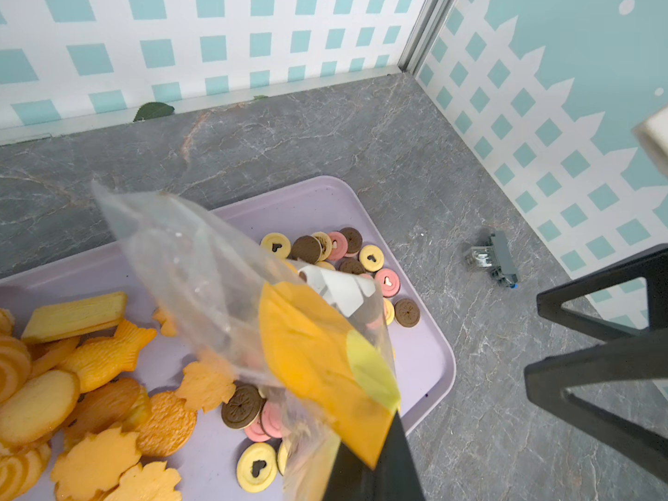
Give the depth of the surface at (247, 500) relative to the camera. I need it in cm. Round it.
25 cm.
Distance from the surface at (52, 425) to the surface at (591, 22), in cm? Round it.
64 cm.
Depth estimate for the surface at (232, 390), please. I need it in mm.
266 mm.
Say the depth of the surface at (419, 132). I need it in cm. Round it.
49 cm.
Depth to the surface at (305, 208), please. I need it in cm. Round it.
37 cm.
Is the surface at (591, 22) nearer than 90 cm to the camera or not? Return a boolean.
True
